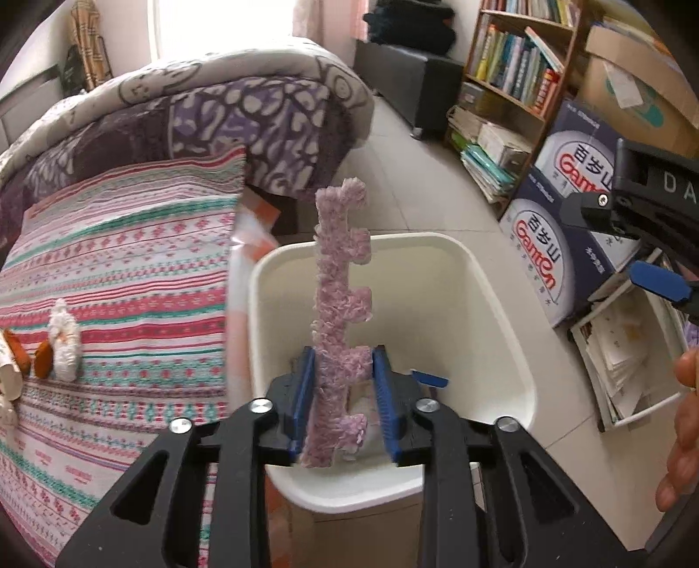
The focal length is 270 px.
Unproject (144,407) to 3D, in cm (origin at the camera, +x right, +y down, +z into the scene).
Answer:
(-15.3, 9.1, 14.9)

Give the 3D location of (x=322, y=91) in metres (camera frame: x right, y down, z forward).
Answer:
(-0.039, -0.351, 0.382)

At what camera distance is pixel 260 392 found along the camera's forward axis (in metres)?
0.17

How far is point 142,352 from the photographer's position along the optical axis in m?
0.17

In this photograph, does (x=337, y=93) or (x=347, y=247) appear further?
(x=337, y=93)

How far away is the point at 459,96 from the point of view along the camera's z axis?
0.80 metres

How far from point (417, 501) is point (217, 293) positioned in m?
0.43

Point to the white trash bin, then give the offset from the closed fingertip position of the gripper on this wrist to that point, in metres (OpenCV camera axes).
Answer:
(494, 296), offset (0.147, -0.028, 0.105)

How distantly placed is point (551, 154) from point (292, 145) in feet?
2.03

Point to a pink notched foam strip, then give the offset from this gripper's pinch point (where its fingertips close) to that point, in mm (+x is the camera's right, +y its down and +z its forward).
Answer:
(339, 301), offset (-2, -29, -9)

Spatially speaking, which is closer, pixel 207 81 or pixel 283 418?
pixel 283 418

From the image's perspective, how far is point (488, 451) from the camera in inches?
2.42

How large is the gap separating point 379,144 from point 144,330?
1020mm

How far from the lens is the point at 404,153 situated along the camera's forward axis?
36.33 inches

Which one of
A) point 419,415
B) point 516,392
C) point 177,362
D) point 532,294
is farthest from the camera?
point 532,294

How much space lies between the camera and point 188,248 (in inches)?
9.37

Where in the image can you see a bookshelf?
(515, 70)

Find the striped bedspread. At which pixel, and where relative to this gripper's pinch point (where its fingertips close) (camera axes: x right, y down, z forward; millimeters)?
(118,280), offset (-237, -44, 78)

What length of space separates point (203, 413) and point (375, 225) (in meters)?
0.60

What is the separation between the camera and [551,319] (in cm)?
53.4

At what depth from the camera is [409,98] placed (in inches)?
36.51
